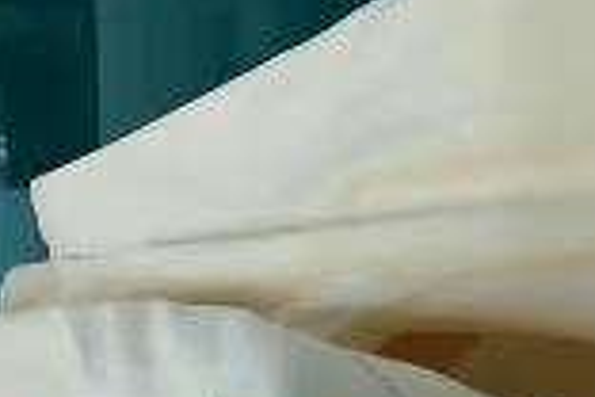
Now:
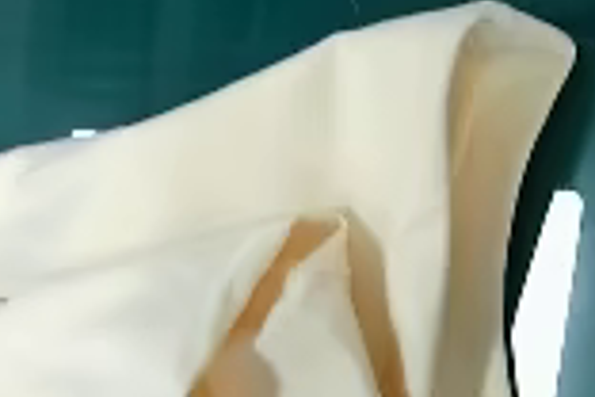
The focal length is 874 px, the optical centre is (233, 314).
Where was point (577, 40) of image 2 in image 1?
out of view
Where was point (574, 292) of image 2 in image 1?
out of view
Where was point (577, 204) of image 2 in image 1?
out of view
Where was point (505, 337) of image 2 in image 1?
out of view
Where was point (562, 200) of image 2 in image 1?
out of view
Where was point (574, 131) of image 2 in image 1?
out of view
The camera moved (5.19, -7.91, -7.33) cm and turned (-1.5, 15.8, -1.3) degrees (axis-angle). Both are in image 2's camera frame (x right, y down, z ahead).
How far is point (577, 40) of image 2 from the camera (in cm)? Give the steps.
Same point in image 1: out of view, so can't triangulate
Depth by eye ≈ 27.2 cm
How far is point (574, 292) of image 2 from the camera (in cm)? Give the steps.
Same point in image 1: out of view, so can't triangulate
Depth by eye ≈ 27.9 cm
